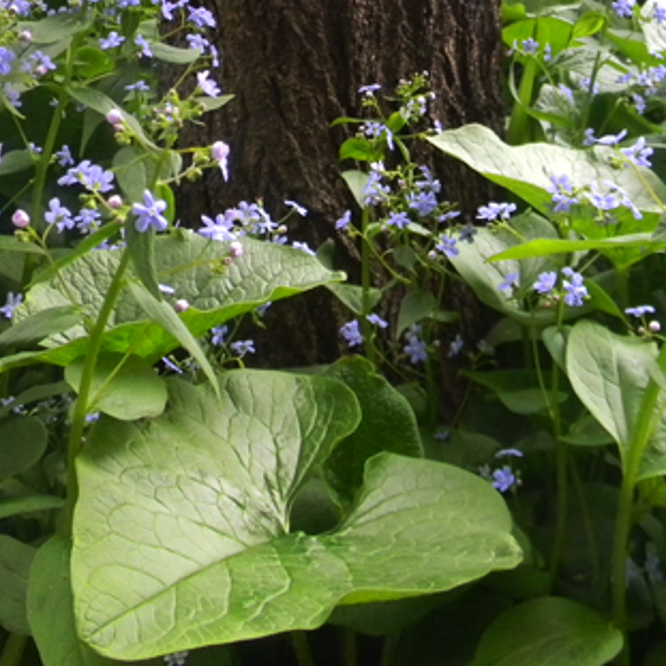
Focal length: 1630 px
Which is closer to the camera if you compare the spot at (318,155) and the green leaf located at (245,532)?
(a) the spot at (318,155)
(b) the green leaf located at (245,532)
(b) the green leaf located at (245,532)

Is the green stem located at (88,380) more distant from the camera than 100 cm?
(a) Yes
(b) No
(b) No

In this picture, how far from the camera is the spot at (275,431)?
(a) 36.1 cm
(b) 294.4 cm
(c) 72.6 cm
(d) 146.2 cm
(c) 72.6 cm

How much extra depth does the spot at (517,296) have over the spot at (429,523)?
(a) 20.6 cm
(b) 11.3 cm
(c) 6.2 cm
(b) 11.3 cm

